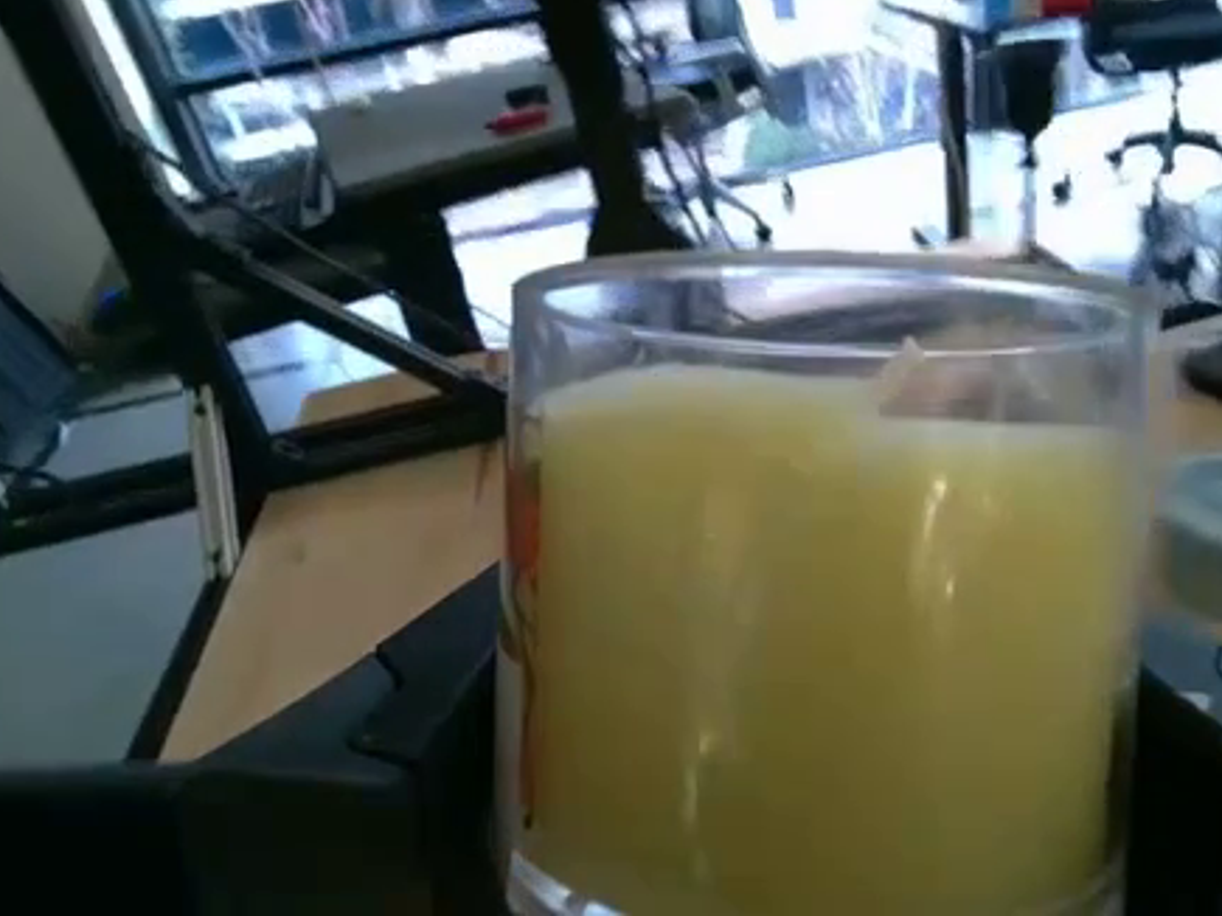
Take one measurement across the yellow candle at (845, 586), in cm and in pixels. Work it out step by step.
Real span ~ 4.6 cm
Endpoints: (506, 578), (1132, 593)
Span in the image = sqrt((1132 - 506)**2 + (593 - 578)**2) = 626 px
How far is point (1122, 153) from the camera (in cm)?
340.1
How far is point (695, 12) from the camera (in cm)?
338.3
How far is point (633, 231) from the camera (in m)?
0.703
